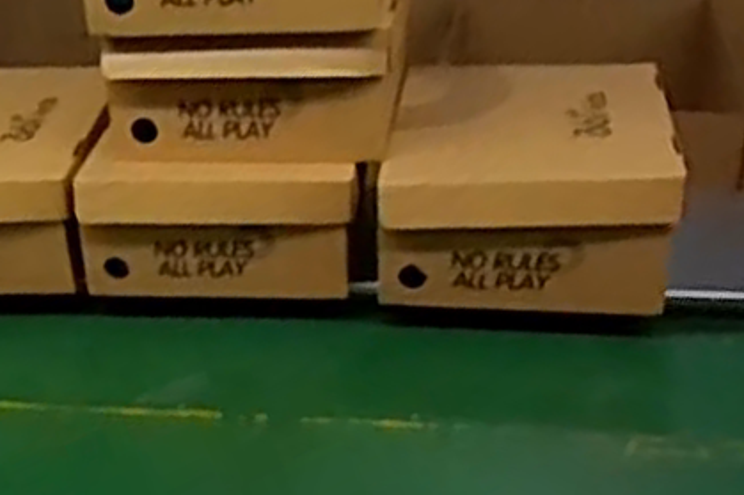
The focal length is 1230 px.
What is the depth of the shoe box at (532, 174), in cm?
116.8
